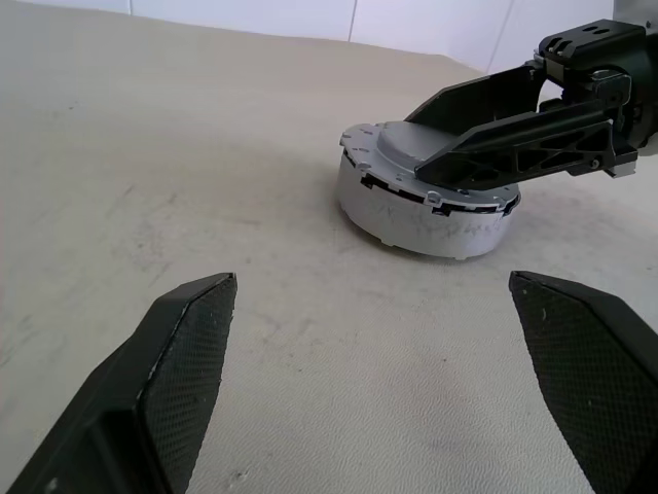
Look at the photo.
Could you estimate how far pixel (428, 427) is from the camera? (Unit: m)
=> 0.127 metres
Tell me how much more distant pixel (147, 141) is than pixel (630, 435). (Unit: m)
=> 0.183 metres
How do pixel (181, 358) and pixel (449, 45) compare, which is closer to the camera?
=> pixel (181, 358)
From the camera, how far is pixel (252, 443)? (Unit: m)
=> 0.113 metres
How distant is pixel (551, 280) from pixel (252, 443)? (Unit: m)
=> 0.089 metres
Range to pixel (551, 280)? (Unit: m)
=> 0.089 metres
